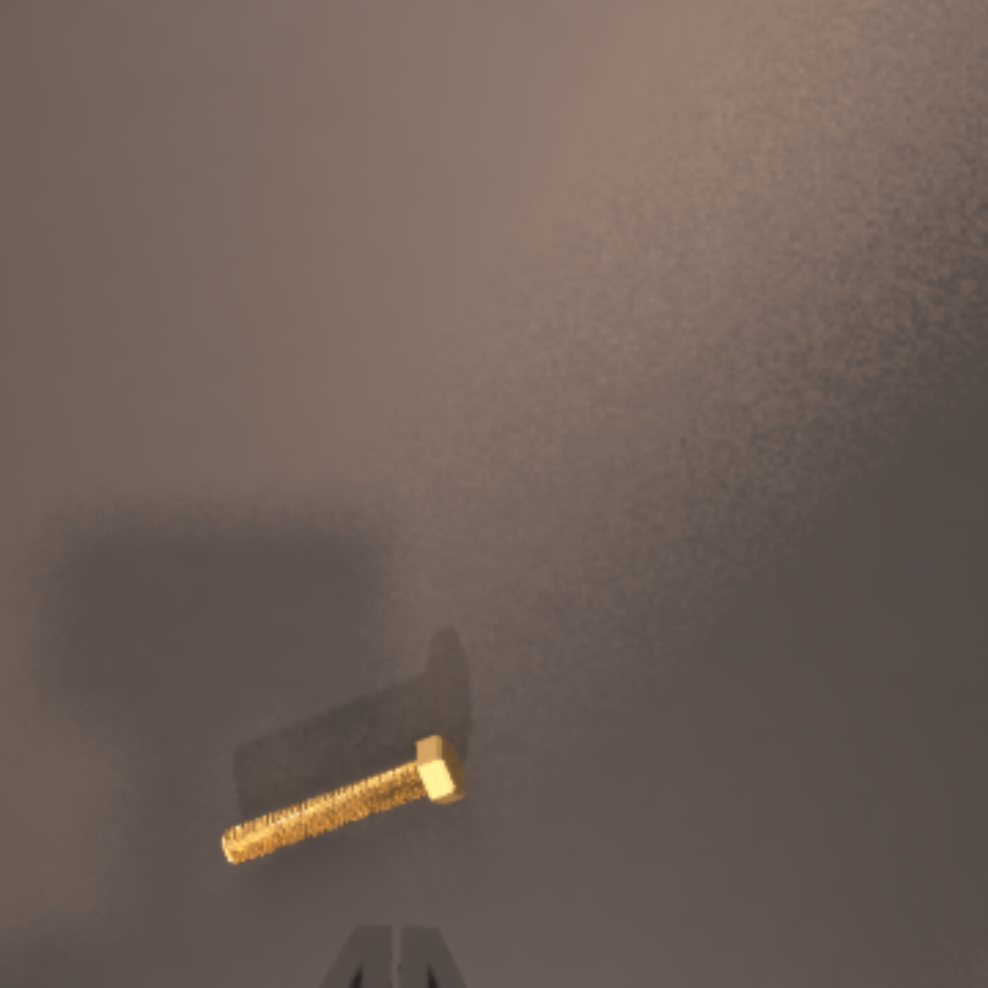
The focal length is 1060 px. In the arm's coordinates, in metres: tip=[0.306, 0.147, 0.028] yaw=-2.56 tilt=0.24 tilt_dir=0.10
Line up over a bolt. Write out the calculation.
Bolt: at (352, 802)
Going straight down, the gripper lands at: (476, 788)
Error right in the image ≈ -0.018 m
Error up in the image ≈ -0.002 m
Image right, in the arm's axes = (cos(yaw), sin(yaw)) = (cos(-2.56), sin(-2.56)) = (-0.836, -0.549)
Image up, in the arm's axes = (-sin(yaw), cos(yaw)) = (0.549, -0.836)
Move = error right × image right + error up × image up = -0.018 × (-0.836, -0.549) + (-0.002) × (0.549, -0.836) = (0.014, 0.012) m
Target = tip + move = (0.306, 0.147) + (0.014, 0.012) = (0.320, 0.159) m
Distance to move = √(0.014² + 0.012²) = 0.018 m
Lined up already (within 0.02 m)? 0.018 < 0.02, so yes
